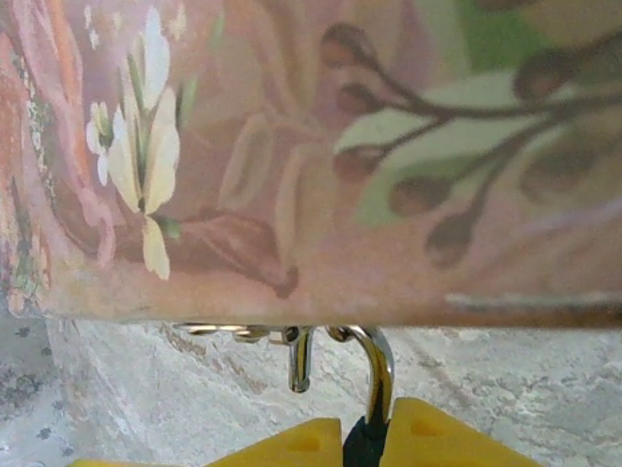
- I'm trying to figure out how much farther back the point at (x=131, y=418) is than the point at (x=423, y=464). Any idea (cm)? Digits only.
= 30.7
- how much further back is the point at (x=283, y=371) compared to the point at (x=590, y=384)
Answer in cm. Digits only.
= 9.9
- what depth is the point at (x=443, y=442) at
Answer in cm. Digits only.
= 7.5
